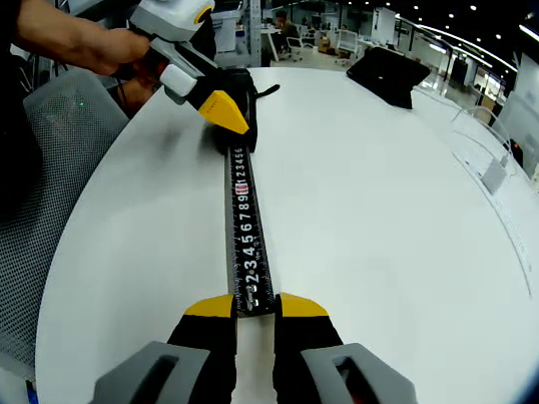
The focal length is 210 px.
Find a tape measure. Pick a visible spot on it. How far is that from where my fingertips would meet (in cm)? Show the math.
Where the fingertips would meet: at (262, 287), depth ≈ 12.5 cm
Tape measure: at (250, 281), depth ≈ 11.6 cm
Ahead = object depth − fingertip depth = 11.6 − 12.5 = -0.9 cm
Right of the fingertips ≈ -0.7 cm
Down from the fingertips ≈ -0.9 cm
Distance = √(ahead² + right² + down²) = √((-0.9)² + (-0.7)² + (-0.9)²) = 1.5 cm
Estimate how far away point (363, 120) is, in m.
0.302
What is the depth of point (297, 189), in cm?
19.4
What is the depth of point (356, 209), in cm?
17.8
